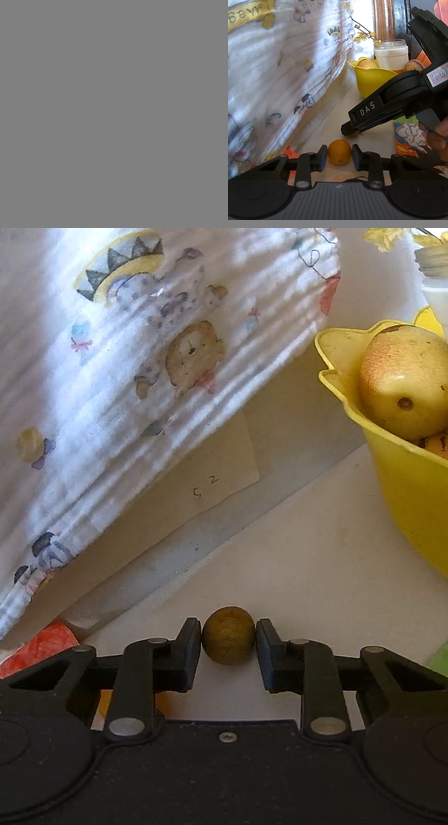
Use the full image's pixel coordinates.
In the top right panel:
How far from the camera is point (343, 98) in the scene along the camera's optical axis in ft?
1.077

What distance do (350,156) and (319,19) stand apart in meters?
0.200

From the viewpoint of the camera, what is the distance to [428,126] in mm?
109

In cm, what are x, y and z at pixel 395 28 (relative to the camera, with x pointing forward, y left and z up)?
(49.0, -29.0, 41.8)

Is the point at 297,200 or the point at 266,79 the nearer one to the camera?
the point at 297,200

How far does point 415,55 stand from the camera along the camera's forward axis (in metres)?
0.519

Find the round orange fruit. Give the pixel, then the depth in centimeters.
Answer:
(339, 152), 14.8 centimeters

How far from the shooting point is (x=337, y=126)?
0.235 metres

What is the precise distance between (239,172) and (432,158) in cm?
24.3

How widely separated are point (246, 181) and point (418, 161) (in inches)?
8.04

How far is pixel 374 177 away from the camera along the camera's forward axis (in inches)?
2.50

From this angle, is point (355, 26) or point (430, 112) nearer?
point (430, 112)

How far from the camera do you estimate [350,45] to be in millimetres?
272

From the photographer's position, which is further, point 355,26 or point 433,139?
point 355,26

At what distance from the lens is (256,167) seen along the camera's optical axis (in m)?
0.068

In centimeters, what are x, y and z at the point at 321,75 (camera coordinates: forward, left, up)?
(17.4, 2.3, 4.9)

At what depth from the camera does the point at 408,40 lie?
19.46 inches

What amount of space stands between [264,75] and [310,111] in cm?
13.7
